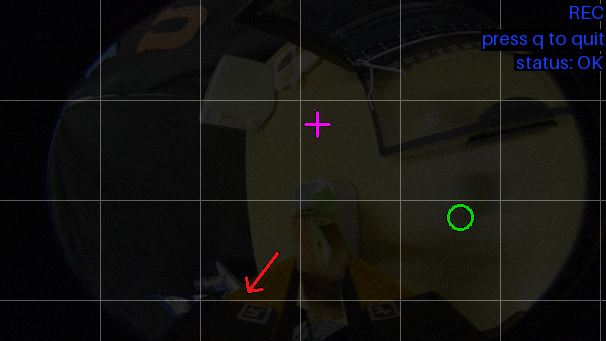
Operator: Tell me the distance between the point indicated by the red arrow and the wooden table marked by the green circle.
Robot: around 0.189 m
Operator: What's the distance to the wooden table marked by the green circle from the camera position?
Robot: around 0.121 m
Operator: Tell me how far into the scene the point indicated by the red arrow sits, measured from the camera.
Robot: around 0.082 m
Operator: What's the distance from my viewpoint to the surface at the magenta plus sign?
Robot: around 0.288 m
